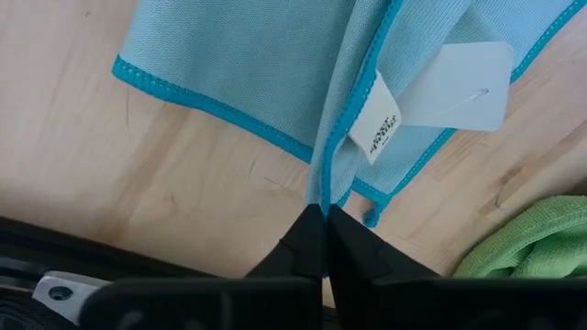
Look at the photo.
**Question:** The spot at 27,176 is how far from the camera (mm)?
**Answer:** 128 millimeters.

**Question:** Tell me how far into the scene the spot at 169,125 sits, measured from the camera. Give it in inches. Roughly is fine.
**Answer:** 5 inches.

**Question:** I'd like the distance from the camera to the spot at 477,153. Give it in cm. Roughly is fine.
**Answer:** 17 centimeters.

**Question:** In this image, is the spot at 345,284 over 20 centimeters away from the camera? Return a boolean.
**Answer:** False

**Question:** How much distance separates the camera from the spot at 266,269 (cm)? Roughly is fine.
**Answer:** 6 centimeters.

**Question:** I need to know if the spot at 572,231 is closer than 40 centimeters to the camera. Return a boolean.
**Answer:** True

